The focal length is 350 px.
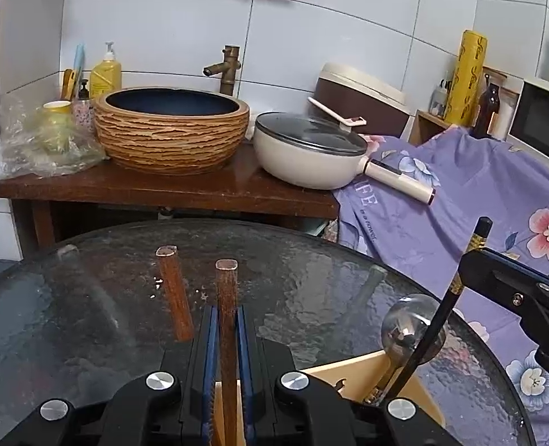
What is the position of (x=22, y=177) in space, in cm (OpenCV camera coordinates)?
(-55.0, -10.4, 60.7)

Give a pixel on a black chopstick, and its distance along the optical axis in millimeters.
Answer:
[435, 331], 171 millimeters

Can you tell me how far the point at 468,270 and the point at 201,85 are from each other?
1.02 metres

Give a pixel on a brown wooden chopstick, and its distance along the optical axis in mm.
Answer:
[227,297], 121 mm

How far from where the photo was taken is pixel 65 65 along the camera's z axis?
0.85 meters

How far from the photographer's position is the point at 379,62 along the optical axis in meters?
1.09

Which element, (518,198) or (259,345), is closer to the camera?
(259,345)

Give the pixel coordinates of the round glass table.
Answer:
[17,342]

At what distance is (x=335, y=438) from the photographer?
0.06 metres

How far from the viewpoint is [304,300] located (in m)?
0.48

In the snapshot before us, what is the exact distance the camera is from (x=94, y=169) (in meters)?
0.69

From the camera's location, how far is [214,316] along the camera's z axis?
109 millimetres

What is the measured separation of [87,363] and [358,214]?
2.139ft

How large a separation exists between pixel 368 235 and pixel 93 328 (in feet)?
2.03

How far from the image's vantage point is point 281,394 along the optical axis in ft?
0.24

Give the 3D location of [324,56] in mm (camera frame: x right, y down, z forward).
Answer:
(179, -550, 1046)

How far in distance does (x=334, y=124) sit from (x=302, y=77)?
0.30 metres

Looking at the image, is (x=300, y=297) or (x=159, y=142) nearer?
(x=300, y=297)

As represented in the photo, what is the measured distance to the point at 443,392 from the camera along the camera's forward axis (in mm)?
368

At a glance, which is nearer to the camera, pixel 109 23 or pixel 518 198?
pixel 518 198
